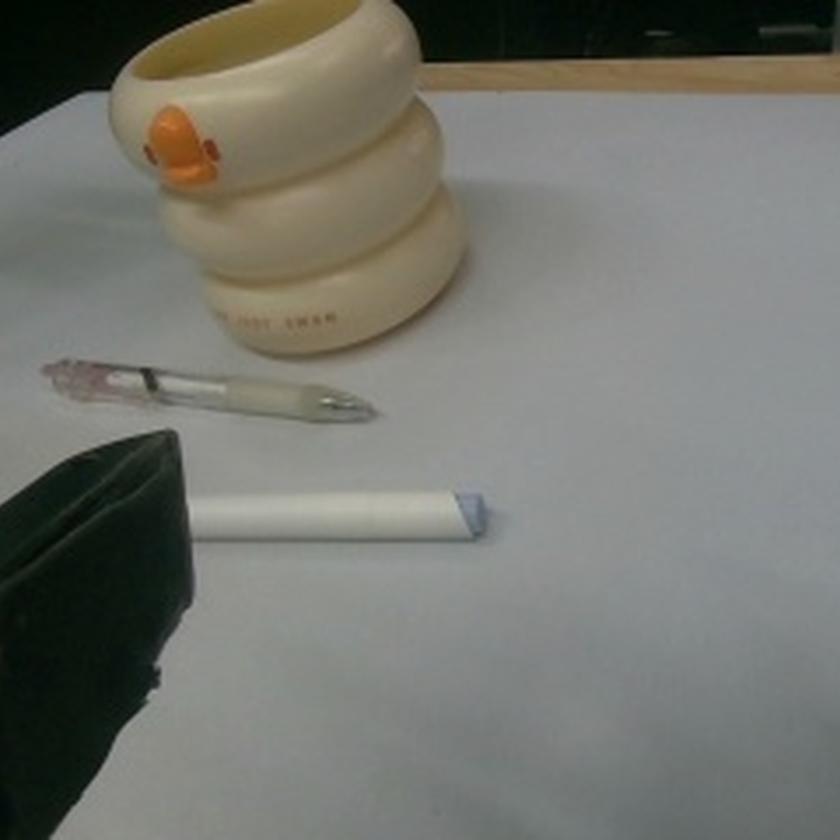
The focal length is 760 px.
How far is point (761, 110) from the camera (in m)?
0.34
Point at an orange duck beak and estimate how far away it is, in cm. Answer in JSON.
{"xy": [187, 155], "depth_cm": 21.6}
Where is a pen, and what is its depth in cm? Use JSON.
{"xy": [89, 379], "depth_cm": 29.1}
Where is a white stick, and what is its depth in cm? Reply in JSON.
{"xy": [337, 516], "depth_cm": 20.6}
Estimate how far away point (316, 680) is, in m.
0.18
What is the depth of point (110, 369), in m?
0.29
